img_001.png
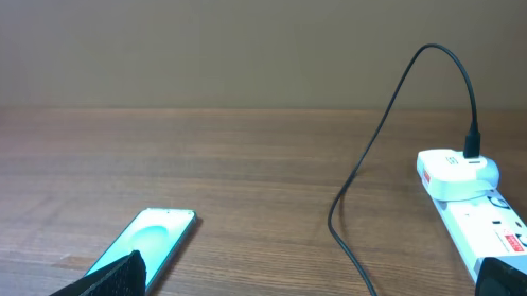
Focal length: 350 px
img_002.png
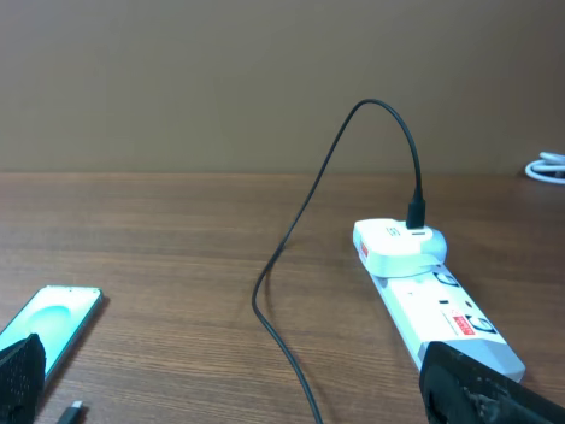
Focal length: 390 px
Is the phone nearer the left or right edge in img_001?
left

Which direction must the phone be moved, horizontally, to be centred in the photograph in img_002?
right

